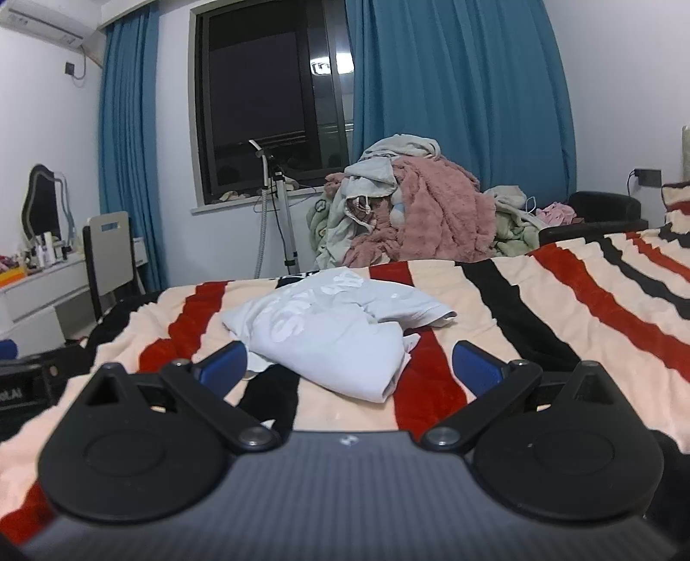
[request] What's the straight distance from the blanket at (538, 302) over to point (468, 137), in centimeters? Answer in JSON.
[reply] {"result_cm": 150.1}
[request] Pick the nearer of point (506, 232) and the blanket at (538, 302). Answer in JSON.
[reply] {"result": "blanket at (538, 302)"}
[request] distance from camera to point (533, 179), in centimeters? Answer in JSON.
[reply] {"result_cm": 177.3}
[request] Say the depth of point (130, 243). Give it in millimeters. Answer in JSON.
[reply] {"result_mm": 1399}
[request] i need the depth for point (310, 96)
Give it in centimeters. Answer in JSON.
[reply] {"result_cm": 186.0}
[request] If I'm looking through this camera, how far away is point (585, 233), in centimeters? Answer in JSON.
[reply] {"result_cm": 104.2}
